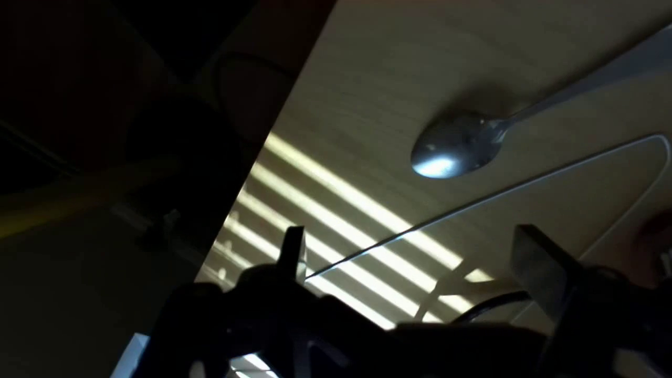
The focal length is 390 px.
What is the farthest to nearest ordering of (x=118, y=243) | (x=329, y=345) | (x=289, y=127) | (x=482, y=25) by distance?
(x=118, y=243)
(x=289, y=127)
(x=482, y=25)
(x=329, y=345)

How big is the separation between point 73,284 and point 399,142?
93.5 cm

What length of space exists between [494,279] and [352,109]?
17.4cm

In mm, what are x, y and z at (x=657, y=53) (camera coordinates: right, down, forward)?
(200, -87, 242)

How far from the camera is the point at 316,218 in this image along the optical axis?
313 mm

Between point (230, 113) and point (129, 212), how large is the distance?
45.4cm

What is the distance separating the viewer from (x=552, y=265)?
0.130 m

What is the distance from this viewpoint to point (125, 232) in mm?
1137

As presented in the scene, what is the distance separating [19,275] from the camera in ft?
2.690

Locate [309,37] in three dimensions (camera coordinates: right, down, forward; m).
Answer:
(-0.076, -0.402, 1.005)

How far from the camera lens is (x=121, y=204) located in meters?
1.192

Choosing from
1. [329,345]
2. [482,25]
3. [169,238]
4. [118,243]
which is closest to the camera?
[329,345]

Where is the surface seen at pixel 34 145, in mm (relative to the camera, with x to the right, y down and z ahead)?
(-966, -145, 1227)

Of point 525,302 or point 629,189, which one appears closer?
point 629,189

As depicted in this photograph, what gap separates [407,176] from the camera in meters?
0.291

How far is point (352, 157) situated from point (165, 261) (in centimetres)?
103.5

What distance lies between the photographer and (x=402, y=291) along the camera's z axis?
12.61 inches

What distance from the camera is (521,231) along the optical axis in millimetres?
152

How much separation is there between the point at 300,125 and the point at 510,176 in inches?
6.28

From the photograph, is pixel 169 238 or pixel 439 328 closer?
pixel 439 328

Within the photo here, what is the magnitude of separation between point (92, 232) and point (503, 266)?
1098 mm

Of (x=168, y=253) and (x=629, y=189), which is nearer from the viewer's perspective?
(x=629, y=189)

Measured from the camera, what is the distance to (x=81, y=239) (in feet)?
3.315
